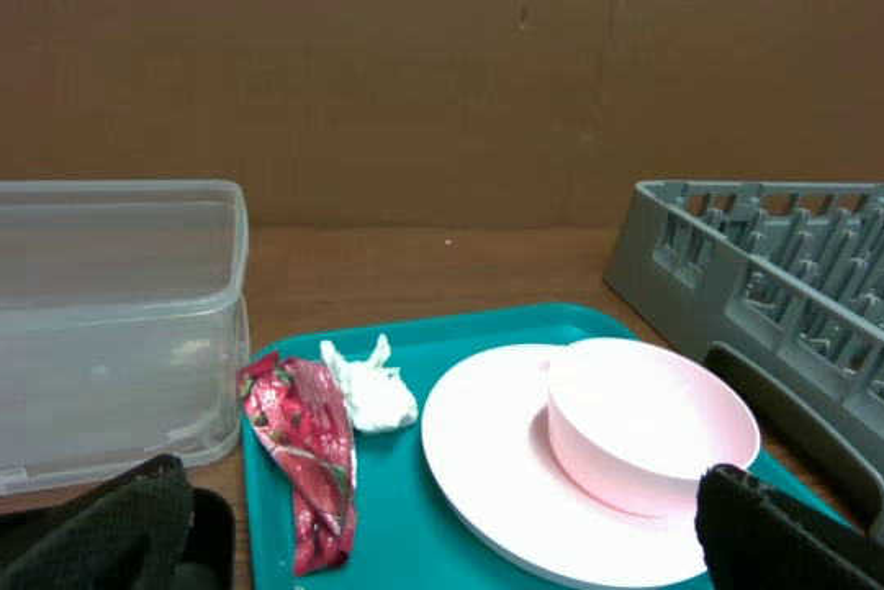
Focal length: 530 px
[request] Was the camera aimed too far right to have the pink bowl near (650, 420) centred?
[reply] No.
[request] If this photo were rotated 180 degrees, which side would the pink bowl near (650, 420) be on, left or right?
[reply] Left.
